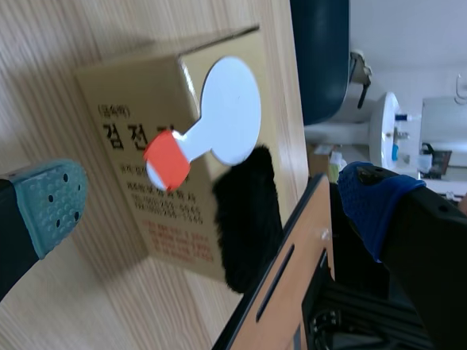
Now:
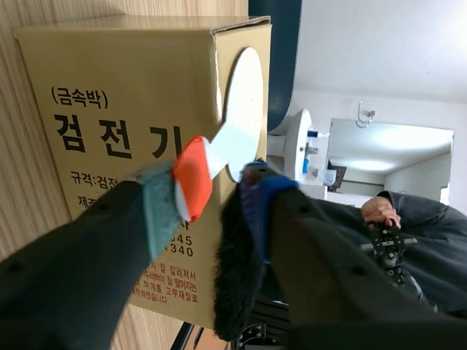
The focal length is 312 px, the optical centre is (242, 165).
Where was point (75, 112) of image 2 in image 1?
[113, 121]
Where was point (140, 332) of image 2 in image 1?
[197, 296]
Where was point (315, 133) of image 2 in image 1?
[404, 116]
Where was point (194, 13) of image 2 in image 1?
[224, 24]
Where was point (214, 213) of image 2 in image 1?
[208, 187]
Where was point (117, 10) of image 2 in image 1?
[149, 39]
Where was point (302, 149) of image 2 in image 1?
[389, 135]
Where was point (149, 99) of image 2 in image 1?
[151, 107]
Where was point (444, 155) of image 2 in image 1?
out of view
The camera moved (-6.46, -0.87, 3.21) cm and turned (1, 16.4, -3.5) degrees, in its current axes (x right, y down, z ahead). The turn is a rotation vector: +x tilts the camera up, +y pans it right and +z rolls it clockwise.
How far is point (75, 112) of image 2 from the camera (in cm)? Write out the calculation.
Match in image 1: (113, 121)
Lens distortion: small
Corrected for the turn = (113, 121) rotated by (-1, -16.4, 3.5) degrees = (-5, 107)
Disparity in x = -5 - 75 = -80 px
Pixels from centre = -5 - 242 = -247 px
Depth = (focal length · move right - pixels from centre · move ahead) / disparity = (312 · (-6.46) - (-247) · 3.21) / (-80) = (-2015.52 - (-792.87)) / (-80) = -1222.65 / (-80) = 15.3 cm
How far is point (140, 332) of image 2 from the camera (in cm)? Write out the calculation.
Match in image 1: (197, 296)
Lens distortion: small
Corrected for the turn = (197, 296) rotated by (-1, -16.4, 3.5) degrees = (89, 309)
Disparity in x = 89 - 140 = -51 px
Pixels from centre = 89 - 242 = -153 px
Depth = (focal length · move right - pixels from centre · move ahead) / disparity = (312 · (-6.46) - (-153) · 3.21) / (-51) = (-2015.52 - (-491.13)) / (-51) = -1524.39 / (-51) = 29.9 cm
